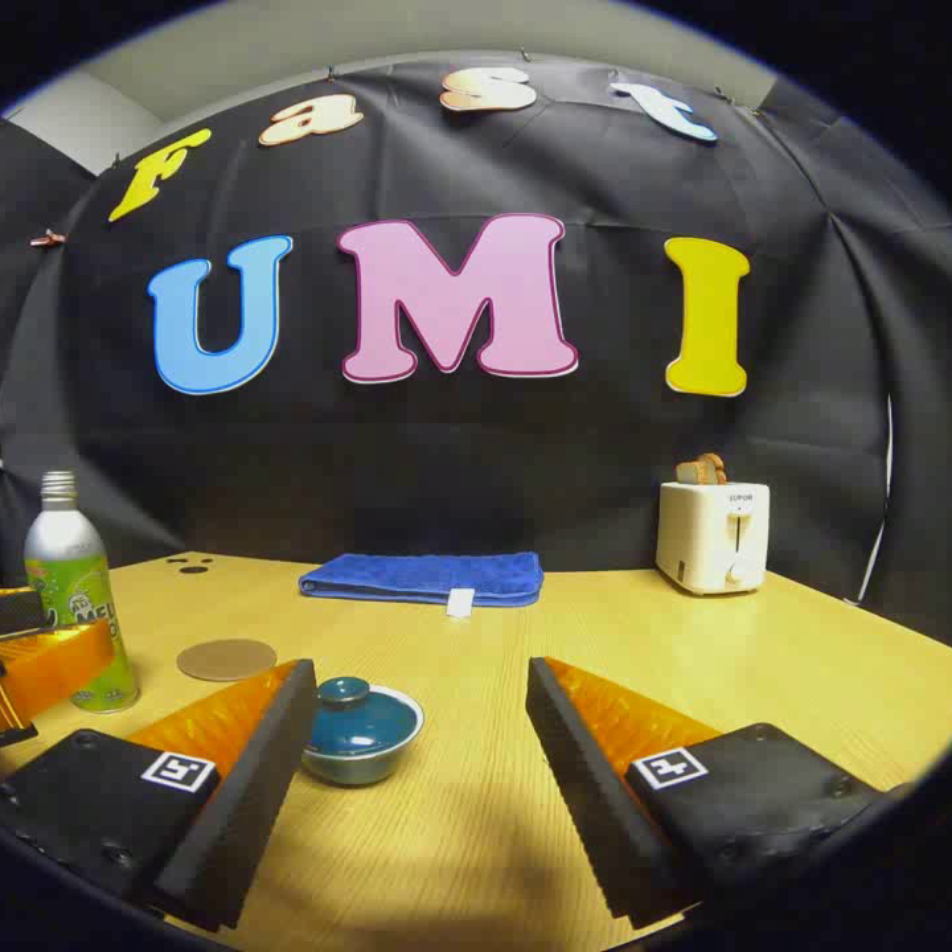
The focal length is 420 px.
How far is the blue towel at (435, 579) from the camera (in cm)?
61.7
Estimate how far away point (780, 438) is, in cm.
52.5
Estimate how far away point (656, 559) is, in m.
0.635
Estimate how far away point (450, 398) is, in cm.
65.2
